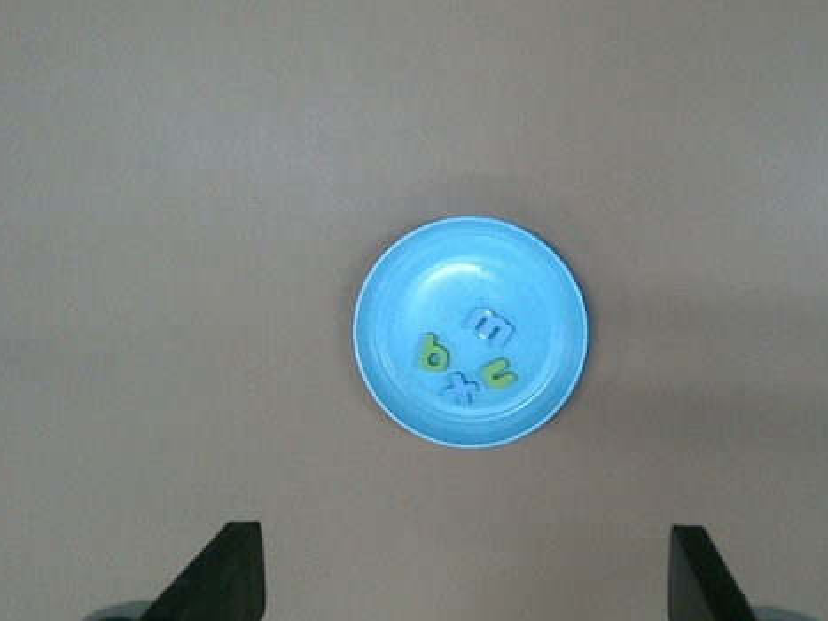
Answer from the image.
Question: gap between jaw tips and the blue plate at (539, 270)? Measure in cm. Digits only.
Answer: 44.2

